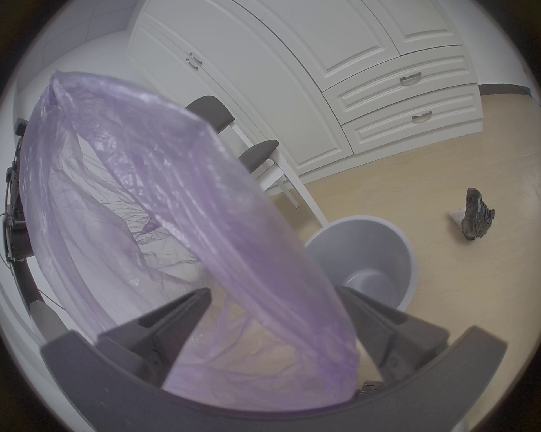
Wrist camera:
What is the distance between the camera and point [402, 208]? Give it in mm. 423
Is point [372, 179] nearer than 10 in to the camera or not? No
